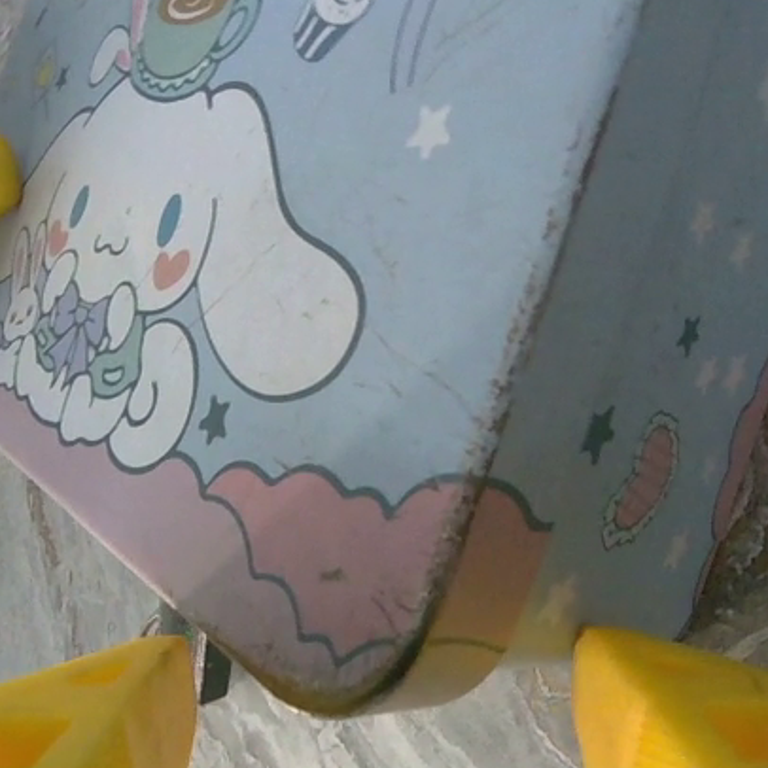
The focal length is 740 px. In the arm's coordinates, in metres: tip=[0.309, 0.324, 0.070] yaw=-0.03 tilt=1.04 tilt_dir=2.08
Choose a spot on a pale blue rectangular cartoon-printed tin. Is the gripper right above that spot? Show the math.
Pale blue rectangular cartoon-printed tin: pixel (381, 307)
Spot straight below the gripper: (385, 668)
Gap right in the picture ≈ 0.022 m
Gap up in the picture ≈ 0.034 m
Picture right, in the arm's axes = (cos(yaw), sin(yaw)) = (cos(-0.03), sin(-0.03)) = (1.000, -0.030)
Picture up, in the arm's axes = (-sin(yaw), cos(yaw)) = (0.030, 1.000)
Move = gap right · picture right + gap up · picture up = 0.022 · (1.000, -0.030) + 0.034 · (0.030, 1.000) = (0.023, 0.033) m
New position = tip + move = (0.309, 0.324) + (0.023, 0.033) = (0.332, 0.357) m
Length of the move = √(0.023² + 0.033²) = 0.040 m
Lined up (within 0.02 m)? 0.040 ≥ 0.02, so no
